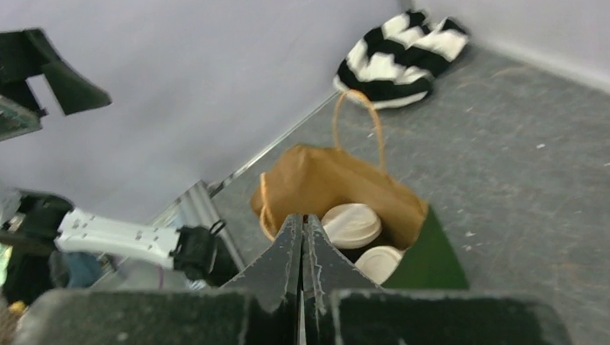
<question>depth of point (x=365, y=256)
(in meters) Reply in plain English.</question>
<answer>From the viewpoint of this photo, point (x=365, y=256) is 0.489 m away.</answer>
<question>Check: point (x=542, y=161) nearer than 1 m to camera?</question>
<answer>yes</answer>
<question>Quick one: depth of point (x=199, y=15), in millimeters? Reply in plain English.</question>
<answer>The range from the camera to point (x=199, y=15) is 798 mm.</answer>
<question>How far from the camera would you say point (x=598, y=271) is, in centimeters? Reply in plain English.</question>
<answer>Point (x=598, y=271) has a depth from the camera of 50.4 cm.</answer>
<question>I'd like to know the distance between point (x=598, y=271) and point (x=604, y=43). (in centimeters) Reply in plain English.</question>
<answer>The Euclidean distance from point (x=598, y=271) to point (x=604, y=43) measures 38.8 cm.</answer>
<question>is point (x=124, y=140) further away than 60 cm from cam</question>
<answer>yes</answer>
